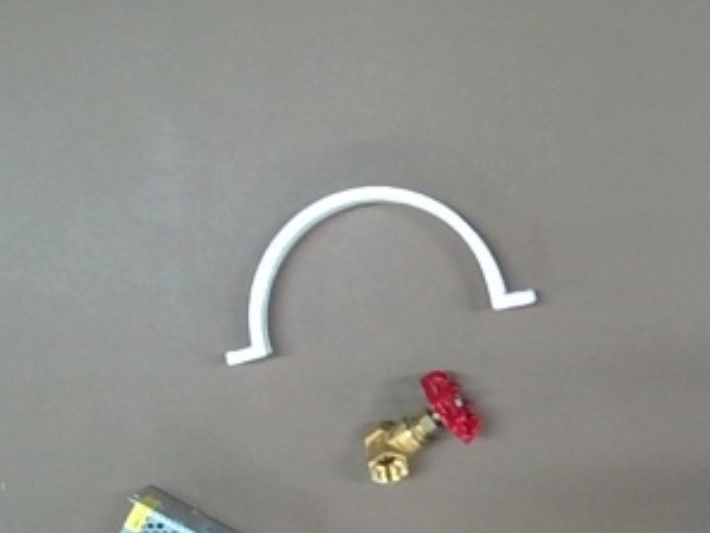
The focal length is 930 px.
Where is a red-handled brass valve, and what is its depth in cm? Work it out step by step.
Location: (395, 443)
Edges: (366, 454), (464, 399)
Size in pixels = √((464 - 366)² + (454 - 399)²) = 112 px
Real size ≈ 7.4 cm
Distance from the camera = focal length × real size / size in pixels = 930 × 7.4 / 112 = 61.4 cm
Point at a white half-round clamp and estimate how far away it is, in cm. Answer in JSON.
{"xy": [369, 194], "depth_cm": 58.5}
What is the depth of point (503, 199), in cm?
59.6
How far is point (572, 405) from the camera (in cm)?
61.1
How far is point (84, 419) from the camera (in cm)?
61.7
